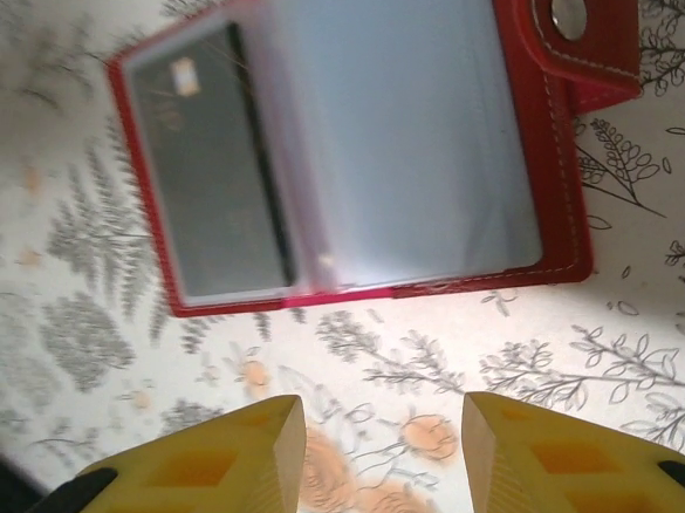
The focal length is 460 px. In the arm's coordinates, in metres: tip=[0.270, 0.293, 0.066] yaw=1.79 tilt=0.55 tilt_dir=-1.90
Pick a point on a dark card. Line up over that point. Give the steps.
Dark card: at (212, 158)
Going straight down, the gripper lands at: (460, 331)
Error right in the image ≈ -0.082 m
Error up in the image ≈ 0.053 m
Image right, in the arm's axes = (cos(yaw), sin(yaw)) = (cos(1.79), sin(1.79)) = (-0.217, 0.976)
Image up, in the arm's axes = (-sin(yaw), cos(yaw)) = (-0.976, -0.217)
Move = error right · image right + error up · image up = -0.082 · (-0.217, 0.976) + 0.053 · (-0.976, -0.217) = (-0.034, -0.092) m
New position = tip + move = (0.270, 0.293) + (-0.034, -0.092) = (0.236, 0.201) m
Distance to move = √((-0.034)² + (-0.092)²) = 0.098 m
Already lined up (within 0.02 m)? 0.098 ≥ 0.02, so no
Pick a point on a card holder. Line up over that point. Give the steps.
Card holder: at (550, 158)
Going straight down, the gripper lands at: (460, 331)
Error right in the image ≈ 0.025 m
Error up in the image ≈ 0.052 m
Image right, in the arm's axes = (cos(yaw), sin(yaw)) = (cos(1.79), sin(1.79)) = (-0.217, 0.976)
Image up, in the arm's axes = (-sin(yaw), cos(yaw)) = (-0.976, -0.217)
Move = error right · image right + error up · image up = 0.025 · (-0.217, 0.976) + 0.052 · (-0.976, -0.217) = (-0.056, 0.013) m
New position = tip + move = (0.270, 0.293) + (-0.056, 0.013) = (0.214, 0.306) m
Distance to move = √((-0.056)² + 0.013²) = 0.057 m
Already lined up (within 0.02 m)? 0.057 ≥ 0.02, so no
